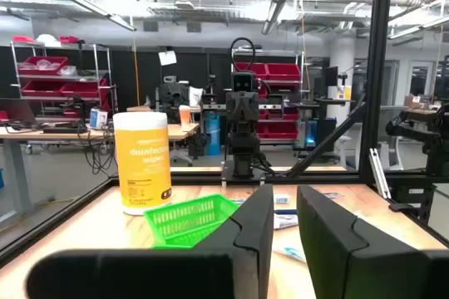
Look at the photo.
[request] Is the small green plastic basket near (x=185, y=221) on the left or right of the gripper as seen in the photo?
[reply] Pretty sure it's left.
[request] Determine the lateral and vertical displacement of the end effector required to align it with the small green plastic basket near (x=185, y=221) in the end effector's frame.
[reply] You'd move 147 millimeters left and 222 millimeters down.
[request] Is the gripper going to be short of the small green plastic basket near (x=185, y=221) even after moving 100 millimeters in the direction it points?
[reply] yes
